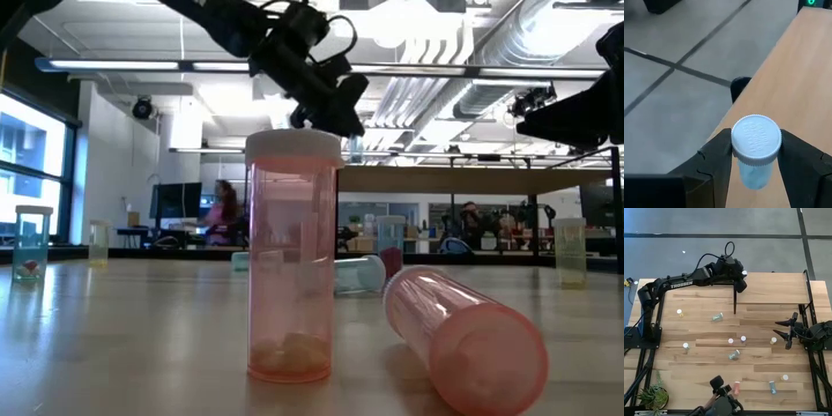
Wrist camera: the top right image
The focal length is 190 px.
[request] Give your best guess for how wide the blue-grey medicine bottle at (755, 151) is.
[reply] Approx. 0.9 inches.
